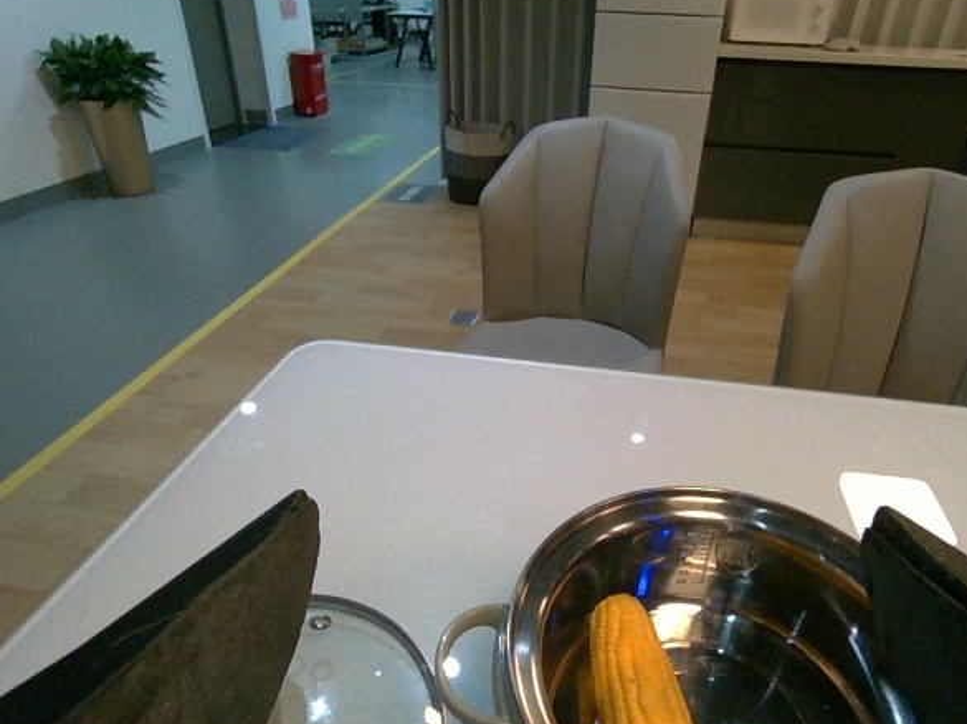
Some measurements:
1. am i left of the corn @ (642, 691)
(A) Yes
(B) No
(A)
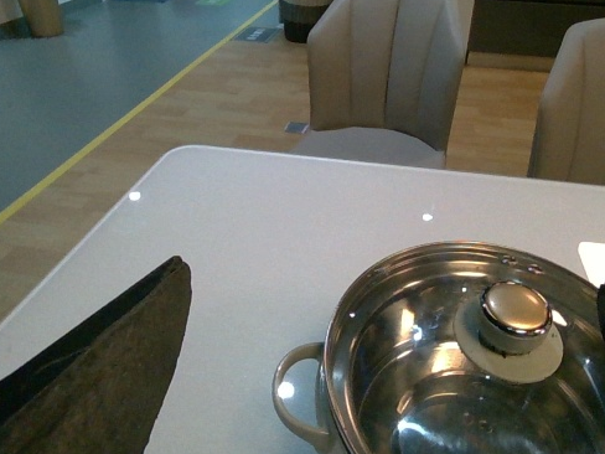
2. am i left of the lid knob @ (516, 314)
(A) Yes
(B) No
(A)
